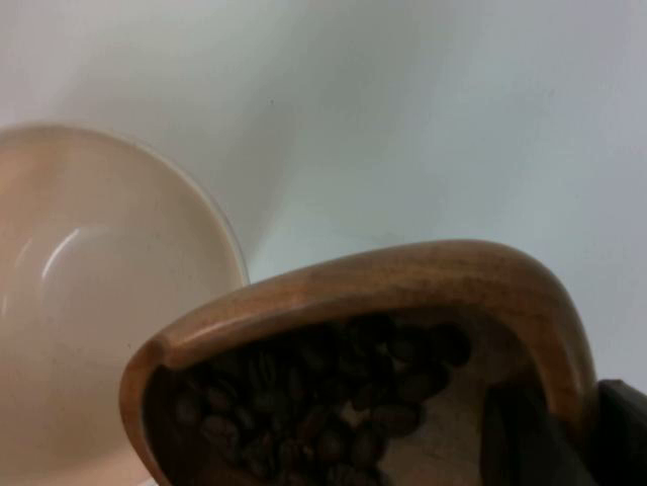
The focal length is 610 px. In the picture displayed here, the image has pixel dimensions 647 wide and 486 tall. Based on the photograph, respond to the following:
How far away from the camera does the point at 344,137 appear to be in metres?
0.53

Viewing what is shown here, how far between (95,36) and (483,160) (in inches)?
13.37

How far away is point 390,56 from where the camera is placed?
507mm

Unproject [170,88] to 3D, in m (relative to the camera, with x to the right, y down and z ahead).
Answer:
(-0.128, -0.145, 0.523)

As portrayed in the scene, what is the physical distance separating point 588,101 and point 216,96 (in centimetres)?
30.7

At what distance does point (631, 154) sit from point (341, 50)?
25.4 cm

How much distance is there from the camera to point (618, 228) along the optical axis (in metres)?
0.51

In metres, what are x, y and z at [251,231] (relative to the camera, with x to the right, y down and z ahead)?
(-0.062, -0.026, 0.538)

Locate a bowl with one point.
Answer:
[92,294]

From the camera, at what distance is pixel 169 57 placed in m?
0.52

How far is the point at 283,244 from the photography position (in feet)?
1.73

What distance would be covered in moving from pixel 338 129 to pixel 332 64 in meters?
0.05

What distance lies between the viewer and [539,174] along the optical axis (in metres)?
0.52

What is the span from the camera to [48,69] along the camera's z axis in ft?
1.71

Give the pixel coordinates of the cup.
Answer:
(364,305)

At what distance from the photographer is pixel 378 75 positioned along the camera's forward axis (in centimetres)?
51.1
